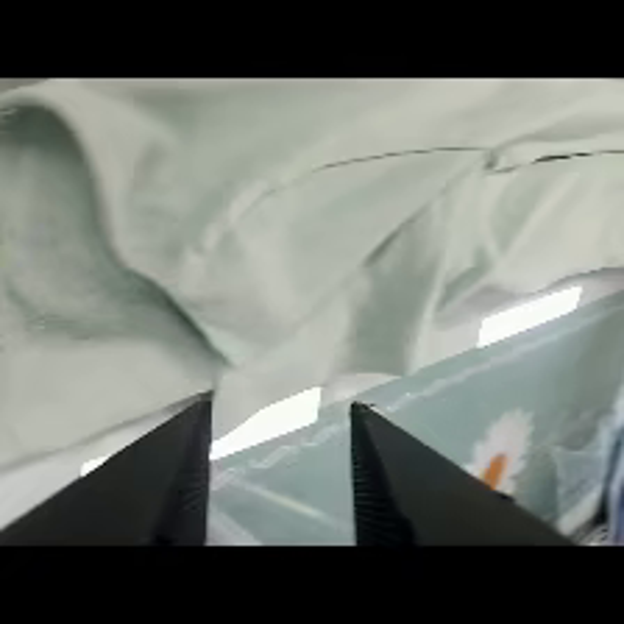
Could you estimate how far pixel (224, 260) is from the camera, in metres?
approx. 0.267 m
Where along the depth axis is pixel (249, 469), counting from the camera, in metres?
approx. 0.321 m
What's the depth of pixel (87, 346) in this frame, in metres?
approx. 0.238 m
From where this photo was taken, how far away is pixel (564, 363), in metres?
approx. 0.548 m
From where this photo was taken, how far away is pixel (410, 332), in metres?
approx. 0.377 m
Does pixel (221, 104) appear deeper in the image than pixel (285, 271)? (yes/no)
no
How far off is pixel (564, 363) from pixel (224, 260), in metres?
approx. 0.381 m
